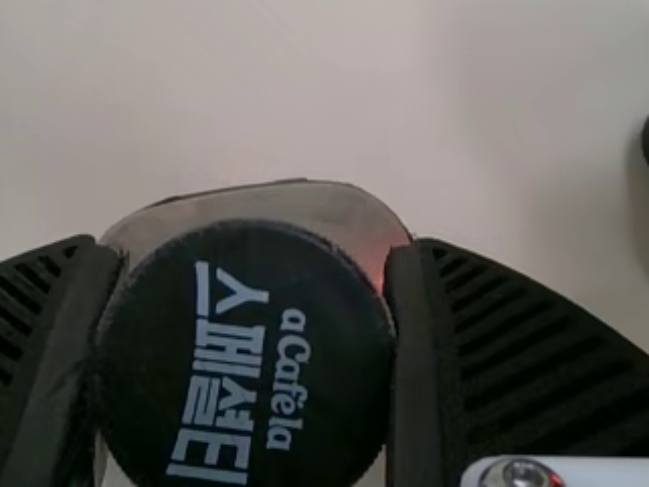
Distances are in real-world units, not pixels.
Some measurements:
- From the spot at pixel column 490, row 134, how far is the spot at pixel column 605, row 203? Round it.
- Around 0.05 meters.
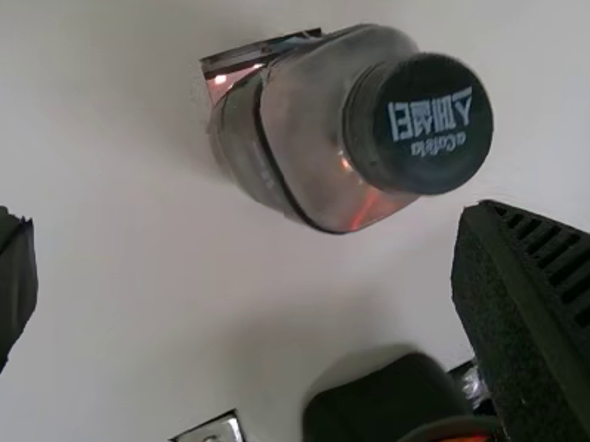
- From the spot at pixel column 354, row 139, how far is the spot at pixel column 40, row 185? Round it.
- Around 0.18 meters.
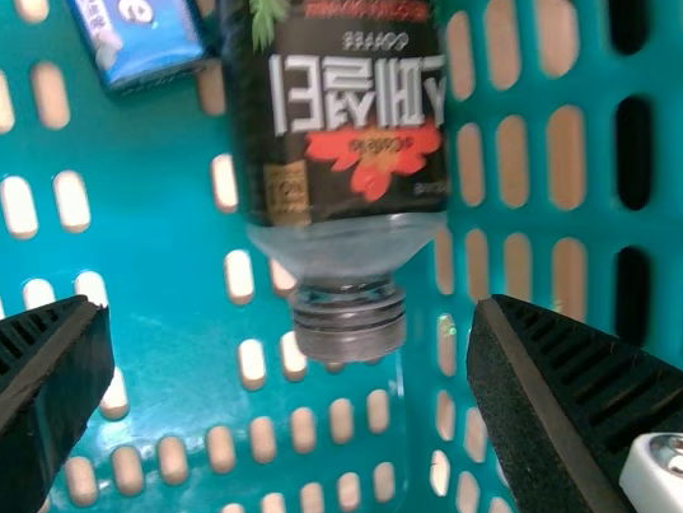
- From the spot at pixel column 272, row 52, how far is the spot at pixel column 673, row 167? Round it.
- Around 0.10 meters.
